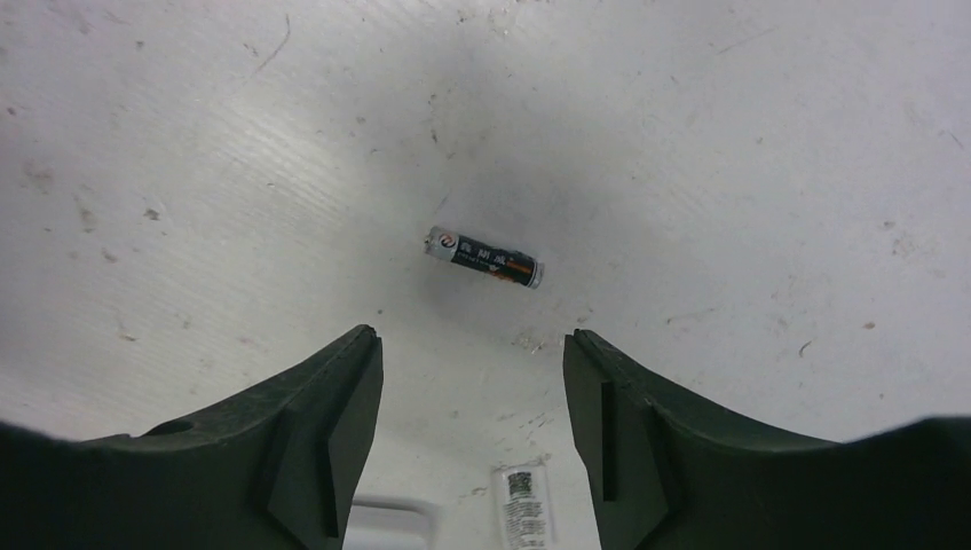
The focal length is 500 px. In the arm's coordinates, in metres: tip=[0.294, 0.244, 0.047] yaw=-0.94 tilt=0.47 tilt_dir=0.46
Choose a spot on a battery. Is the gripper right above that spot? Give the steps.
Battery: pixel (507, 264)
Spot straight below the gripper: (464, 283)
Gap right in the image ~ 0.015 m
Gap up in the image ~ 0.009 m
Image right, in the arm's axes = (cos(yaw), sin(yaw)) = (cos(-0.94), sin(-0.94)) = (0.590, -0.808)
Image up, in the arm's axes = (-sin(yaw), cos(yaw)) = (0.808, 0.590)
Move = gap right * image right + gap up * image up = 0.015 * (0.590, -0.808) + 0.009 * (0.808, 0.590) = (0.016, -0.007) m
Goal = tip + move = (0.294, 0.244) + (0.016, -0.007) = (0.310, 0.237) m
Length of the move = sqrt(0.016**2 + (-0.007)**2) = 0.017 m
Lined up (within 0.02 m)? 0.017 < 0.02, so yes
